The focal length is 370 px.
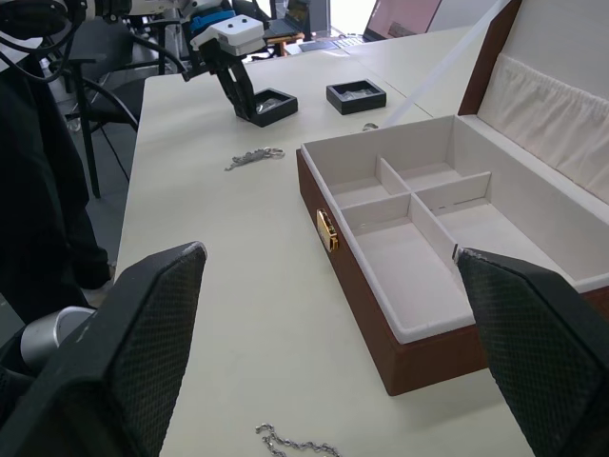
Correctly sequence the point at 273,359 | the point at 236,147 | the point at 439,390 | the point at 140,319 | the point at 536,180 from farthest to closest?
the point at 236,147 → the point at 536,180 → the point at 273,359 → the point at 439,390 → the point at 140,319

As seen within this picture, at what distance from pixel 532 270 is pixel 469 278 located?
0.02 m

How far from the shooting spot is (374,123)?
49.9 cm

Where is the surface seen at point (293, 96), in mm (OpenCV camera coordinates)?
(-16, -183, 530)

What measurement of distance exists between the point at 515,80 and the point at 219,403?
0.35m

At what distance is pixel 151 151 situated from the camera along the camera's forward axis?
0.47 m

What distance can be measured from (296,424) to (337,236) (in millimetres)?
119

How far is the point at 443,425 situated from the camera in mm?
204

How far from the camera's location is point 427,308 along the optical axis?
0.830ft

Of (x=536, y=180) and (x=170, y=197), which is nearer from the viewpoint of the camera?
(x=536, y=180)

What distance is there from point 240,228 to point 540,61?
0.29 m

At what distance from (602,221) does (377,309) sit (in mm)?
166

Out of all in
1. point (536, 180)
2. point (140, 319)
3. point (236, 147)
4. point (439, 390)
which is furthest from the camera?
point (236, 147)

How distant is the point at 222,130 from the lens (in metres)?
0.51

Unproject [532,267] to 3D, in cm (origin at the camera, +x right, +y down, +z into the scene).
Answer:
(4.8, 0.9, 7.8)

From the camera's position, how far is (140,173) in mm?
436

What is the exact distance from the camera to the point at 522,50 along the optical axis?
1.045 feet

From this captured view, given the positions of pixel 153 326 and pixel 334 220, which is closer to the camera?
pixel 153 326

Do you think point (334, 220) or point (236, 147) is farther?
point (236, 147)

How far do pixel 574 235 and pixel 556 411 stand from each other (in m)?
0.24

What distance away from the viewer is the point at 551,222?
0.910 feet

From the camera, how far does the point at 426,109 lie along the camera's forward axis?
0.52 meters

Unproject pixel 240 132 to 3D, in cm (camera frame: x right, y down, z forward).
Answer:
(-8.6, -12.4, 49.9)
